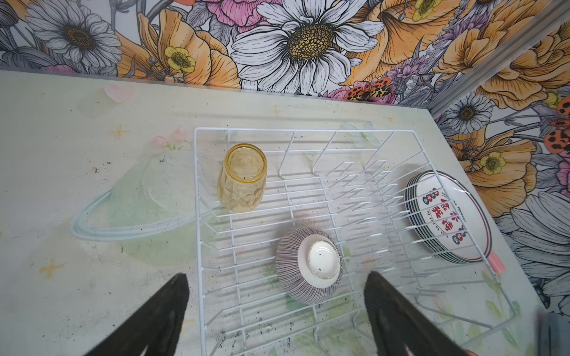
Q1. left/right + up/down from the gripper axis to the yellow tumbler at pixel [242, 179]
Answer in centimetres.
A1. The in-plane displacement from the gripper axis to the yellow tumbler at pixel [242, 179] amounts to 4.6 centimetres left and 4.4 centimetres down.

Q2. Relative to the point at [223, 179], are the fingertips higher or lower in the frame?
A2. The fingertips are lower in the frame.

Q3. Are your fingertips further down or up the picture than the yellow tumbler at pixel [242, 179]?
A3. In the picture, the fingertips appear further down.

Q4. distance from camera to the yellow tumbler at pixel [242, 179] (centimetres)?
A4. In camera coordinates, the yellow tumbler at pixel [242, 179] has a depth of 27.6 centimetres.

